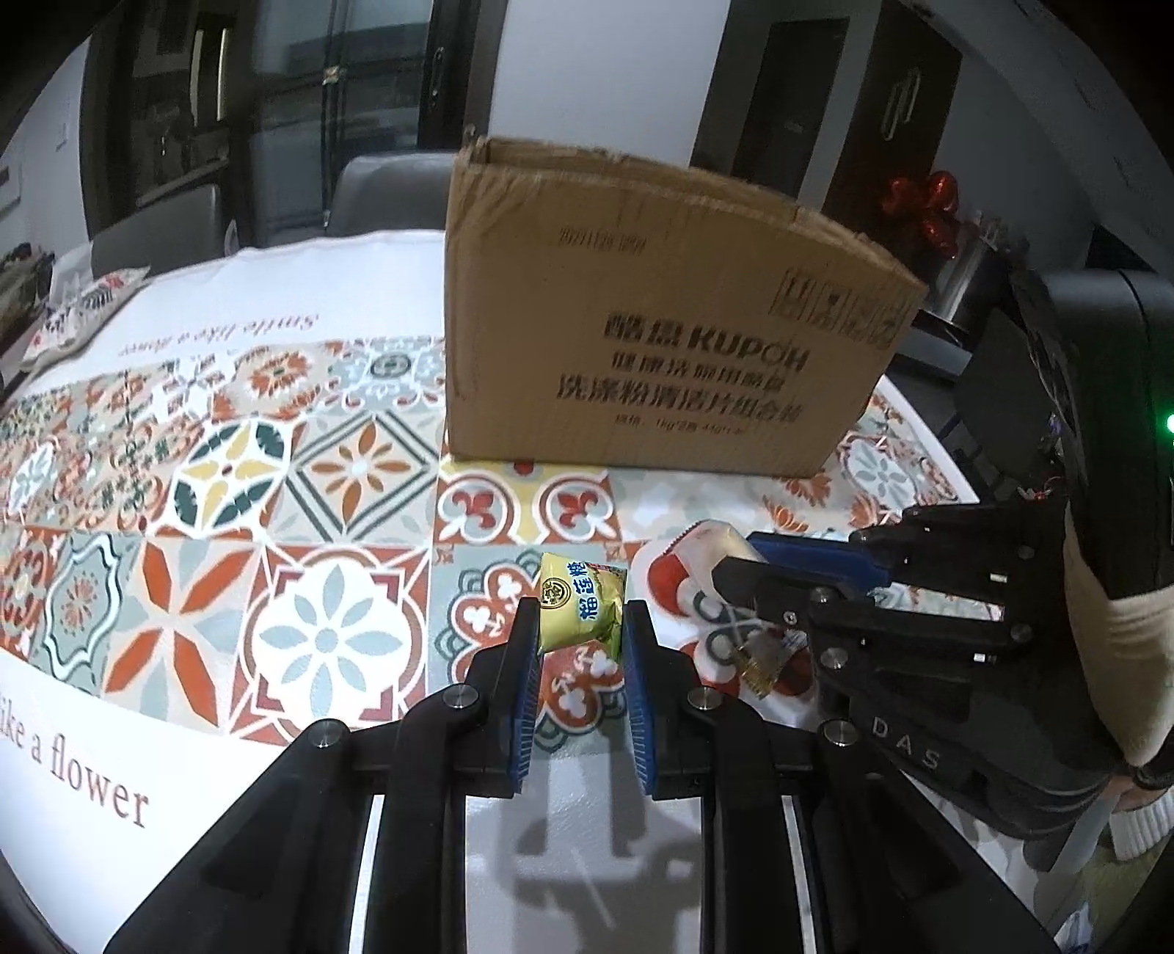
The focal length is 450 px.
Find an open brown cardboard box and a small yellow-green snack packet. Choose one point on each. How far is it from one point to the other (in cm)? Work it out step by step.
Open brown cardboard box: at (661, 323), depth: about 17.8 cm
Small yellow-green snack packet: at (582, 611), depth: about 11.2 cm
Gap across the image: about 10.7 cm
Depth gap = 17.8 - 11.2 = 6.6 cm
Distance = sqrt(gap across the image^2 + depth gap^2) = sqrt(10.7^2 + 6.6^2) = 12.6 cm
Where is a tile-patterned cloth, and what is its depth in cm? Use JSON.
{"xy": [221, 478], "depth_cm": 20.2}
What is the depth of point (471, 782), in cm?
6.5
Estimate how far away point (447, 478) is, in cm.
22.8
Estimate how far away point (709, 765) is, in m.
0.066
